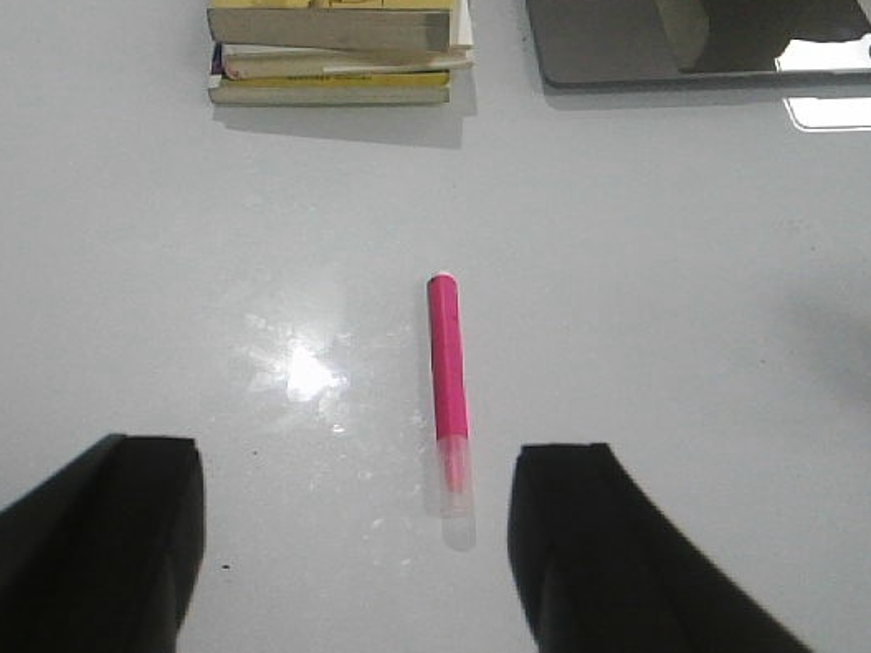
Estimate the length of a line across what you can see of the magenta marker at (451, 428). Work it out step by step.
Actual size ≈ 12.4 cm
Endpoints: (440, 273), (458, 514)
Apparent size = sqrt((458 - 440)^2 + (514 - 273)^2) = 242 px
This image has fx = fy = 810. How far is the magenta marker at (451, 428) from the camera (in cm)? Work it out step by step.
Distance = focal length * actual size / apparent size = 810 * 12.4 / 242 = 41.5 cm
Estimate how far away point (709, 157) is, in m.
0.491
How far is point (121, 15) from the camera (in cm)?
58.0
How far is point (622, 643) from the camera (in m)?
0.077
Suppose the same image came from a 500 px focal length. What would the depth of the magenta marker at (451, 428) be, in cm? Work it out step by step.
Distance = focal length * actual size / apparent size = 500 * 12.4 / 242 = 25.6 cm
